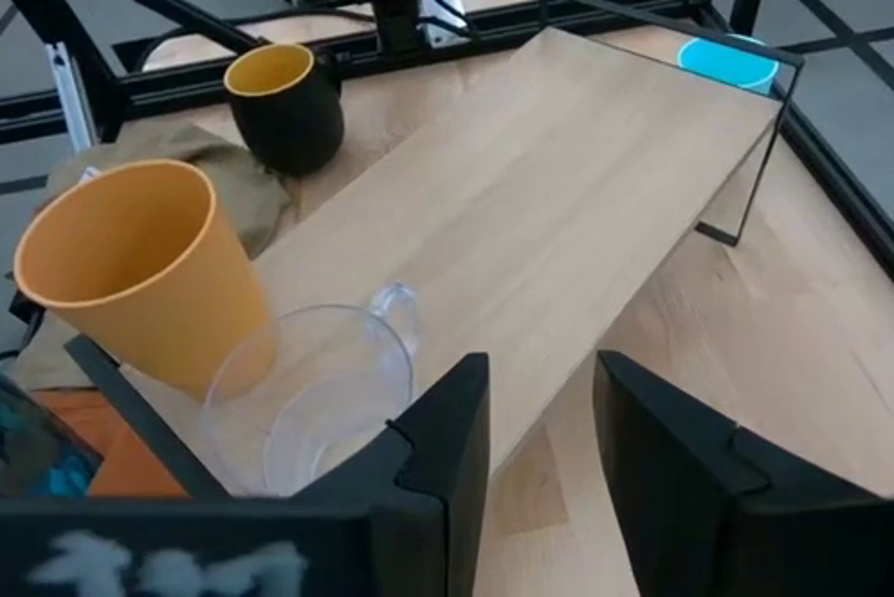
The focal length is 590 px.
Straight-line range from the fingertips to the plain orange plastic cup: 0.24 metres.
